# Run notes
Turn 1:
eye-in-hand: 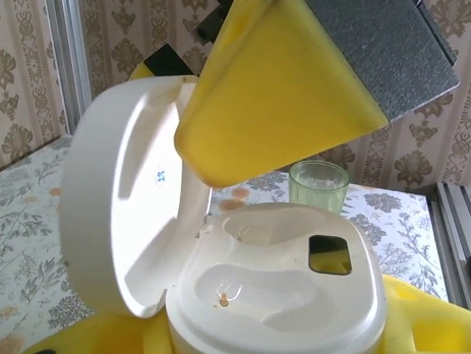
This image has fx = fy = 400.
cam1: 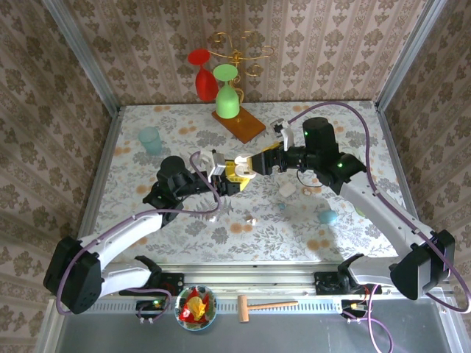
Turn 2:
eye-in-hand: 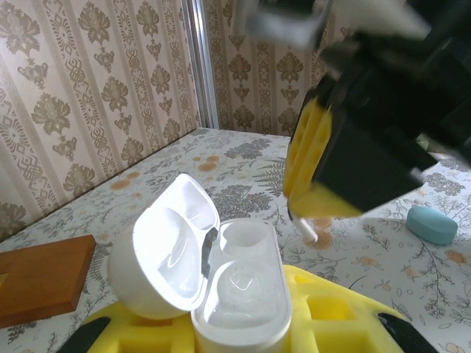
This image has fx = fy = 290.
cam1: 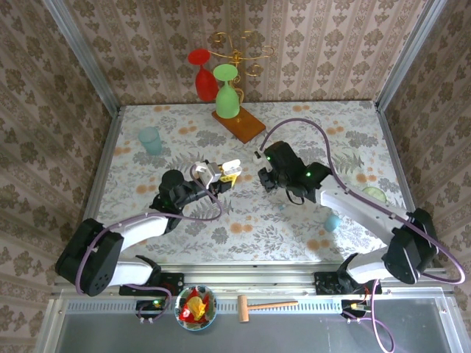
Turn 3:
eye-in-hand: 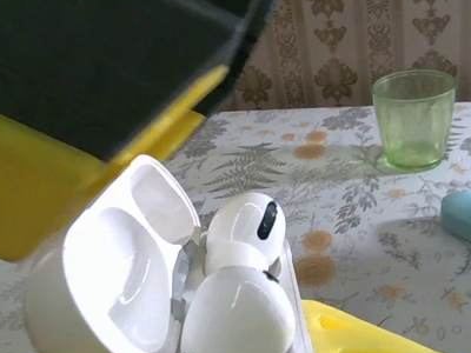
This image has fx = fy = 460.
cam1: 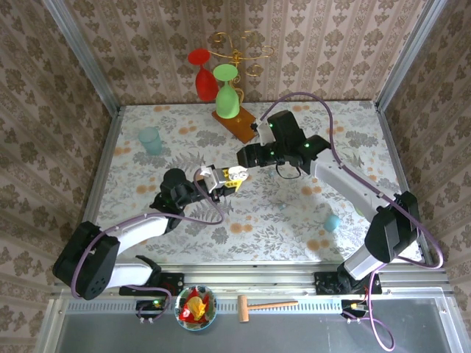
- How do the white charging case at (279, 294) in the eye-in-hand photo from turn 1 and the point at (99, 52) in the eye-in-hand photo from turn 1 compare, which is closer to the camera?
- It's the white charging case at (279, 294) in the eye-in-hand photo from turn 1.
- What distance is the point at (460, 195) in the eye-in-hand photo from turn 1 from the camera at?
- 662 mm.
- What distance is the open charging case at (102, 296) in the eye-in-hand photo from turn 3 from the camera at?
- Looks like 57 mm.
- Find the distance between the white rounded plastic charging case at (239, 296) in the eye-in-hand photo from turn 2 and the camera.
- The camera is 64 mm from the white rounded plastic charging case at (239, 296) in the eye-in-hand photo from turn 2.
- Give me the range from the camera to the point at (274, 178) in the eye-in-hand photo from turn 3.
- Looks like 552 mm.
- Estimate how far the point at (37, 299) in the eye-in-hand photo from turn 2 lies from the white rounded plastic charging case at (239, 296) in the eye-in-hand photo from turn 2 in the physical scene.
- Best guess: 369 mm.
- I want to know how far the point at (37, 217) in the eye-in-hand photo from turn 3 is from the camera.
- Approximately 84 mm.
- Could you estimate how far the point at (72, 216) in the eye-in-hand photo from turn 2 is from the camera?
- That's 503 mm.
